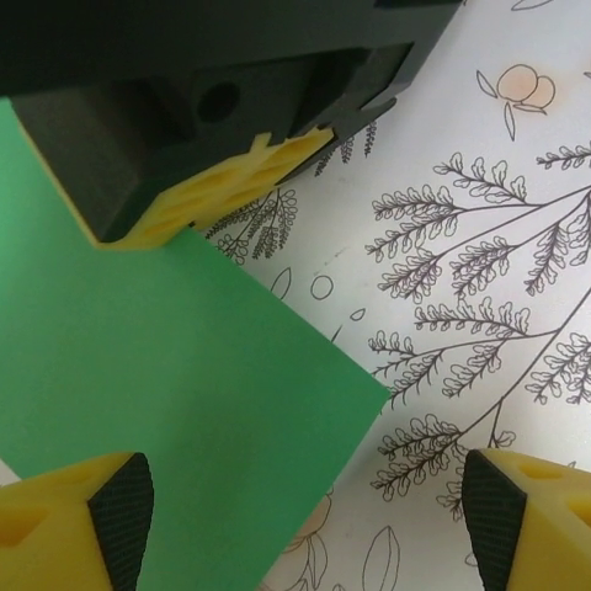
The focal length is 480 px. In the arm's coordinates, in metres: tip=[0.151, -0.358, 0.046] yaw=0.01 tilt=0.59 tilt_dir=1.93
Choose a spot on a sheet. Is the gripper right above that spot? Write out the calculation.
Sheet: pixel (121, 333)
Going straight down, the gripper lands at: (325, 450)
Error right in the picture ≈ -0.054 m
Error up in the picture ≈ 0.029 m
Picture right, in the arm's axes = (cos(yaw), sin(yaw)) = (cos(0.01), sin(0.01)) = (1.000, 0.010)
Picture up, in the arm's axes = (-sin(yaw), cos(yaw)) = (-0.010, 1.000)
Move = error right × picture right + error up × picture up = -0.054 × (1.000, 0.010) + 0.029 × (-0.010, 1.000) = (-0.054, 0.028) m
Goal = tip + move = (0.151, -0.358) + (-0.054, 0.028) = (0.097, -0.330) m
Distance to move = √((-0.054)² + 0.028²) = 0.061 m
Lined up (within 0.02 m)? 0.061 ≥ 0.02, so no
